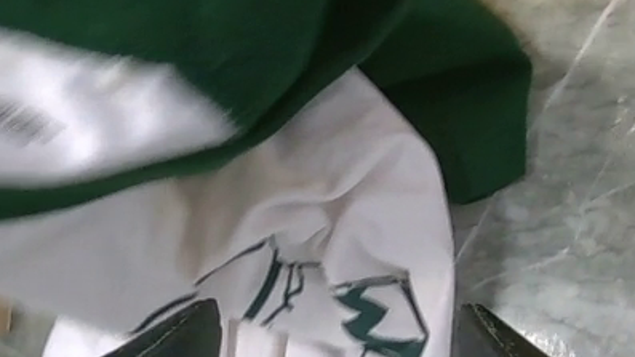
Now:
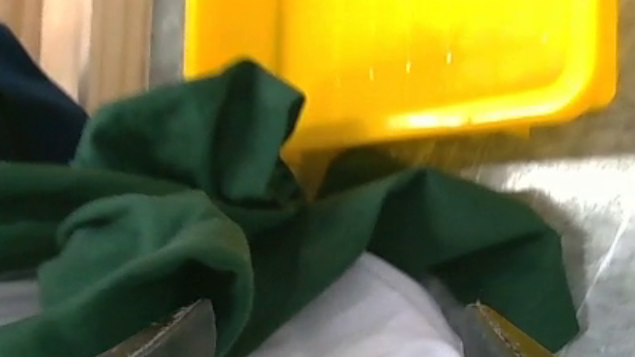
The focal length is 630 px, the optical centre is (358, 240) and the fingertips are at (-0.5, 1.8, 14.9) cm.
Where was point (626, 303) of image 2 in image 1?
[575, 130]
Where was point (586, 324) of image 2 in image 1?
[531, 151]
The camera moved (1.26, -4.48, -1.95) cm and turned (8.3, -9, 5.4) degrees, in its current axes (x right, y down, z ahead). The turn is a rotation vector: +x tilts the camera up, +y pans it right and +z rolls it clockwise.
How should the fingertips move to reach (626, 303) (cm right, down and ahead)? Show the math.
Same point in image 1: (575, 130)
Lens distortion: small
Corrected for the turn = (575, 130) rotated by (-8.3, 9, -5.4) degrees = (680, 192)
Disparity in y = 192 - 303 = -111 px
Pixels from centre = 192 - 240 = -48 px
Depth = (focal length * move down - pixels from centre * move ahead) / disparity = (630 * (-4.48) - (-48) * (-1.95)) / (-111) = (-2822.4 - 93.6) / (-111) = -2916 / (-111) = 26.3 cm
Right of the camera = (x - centre x) * depth / focal length = (626 - 358) * 26.3 / 630 = 11.2 cm
Down from the camera = (y - centre y) * depth / focal length = (303 - 240) * 26.3 / 630 = 2.6 cm
From the fingertips = (right, down, depth) - fingertips = (11.2, 2.6, 26.3) - (-0.5, 1.8, 14.9) = (11.7, 0.8, 11.4) cm
Between the fingers? no
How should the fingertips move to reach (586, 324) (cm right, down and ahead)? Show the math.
Same point in image 1: (531, 151)
Lens distortion: small
Corrected for the turn = (531, 151) rotated by (-8.3, 9, -5.4) degrees = (635, 219)
Disparity in y = 219 - 324 = -105 px
Pixels from centre = 219 - 240 = -21 px
Depth = (focal length * move down - pixels from centre * move ahead) / disparity = (630 * (-4.48) - (-21) * (-1.95)) / (-105) = (-2822.4 - 40.95) / (-105) = -2863.35 / (-105) = 27.3 cm
Right of the camera = (x - centre x) * depth / focal length = (586 - 358) * 27.3 / 630 = 9.9 cm
Down from the camera = (y - centre y) * depth / focal length = (324 - 240) * 27.3 / 630 = 3.6 cm
From the fingertips = (right, down, depth) - fingertips = (9.9, 3.6, 27.3) - (-0.5, 1.8, 14.9) = (10.4, 1.8, 12.4) cm
Between the fingers? no
